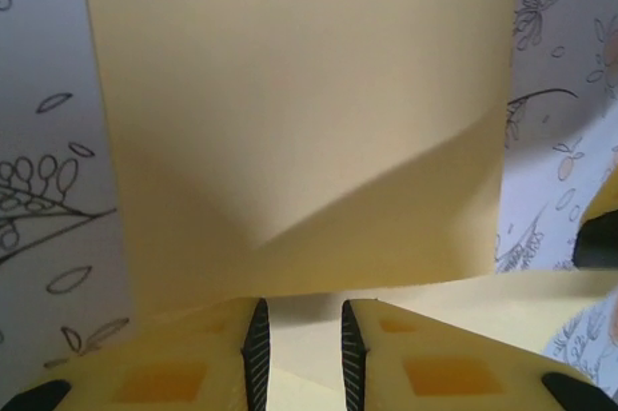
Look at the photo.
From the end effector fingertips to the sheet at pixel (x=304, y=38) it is fifty-one millimetres.
